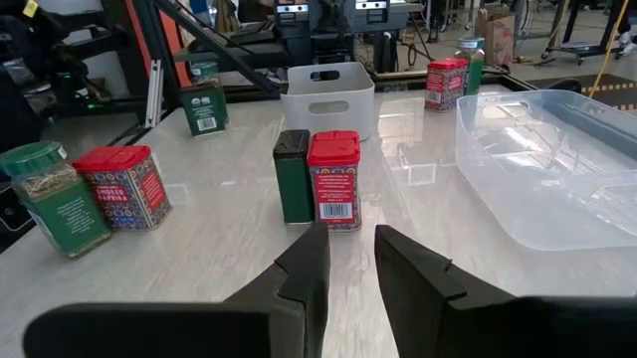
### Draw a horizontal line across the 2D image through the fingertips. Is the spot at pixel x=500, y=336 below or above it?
below

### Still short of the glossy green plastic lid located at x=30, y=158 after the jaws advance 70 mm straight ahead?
yes

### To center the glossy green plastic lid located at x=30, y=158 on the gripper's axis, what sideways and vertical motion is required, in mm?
255 left / 20 down

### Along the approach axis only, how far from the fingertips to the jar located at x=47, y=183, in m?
0.158

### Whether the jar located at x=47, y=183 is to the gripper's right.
no

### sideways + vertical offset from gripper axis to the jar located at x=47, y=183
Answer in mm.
246 left / 42 down

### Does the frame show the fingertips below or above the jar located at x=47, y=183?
below

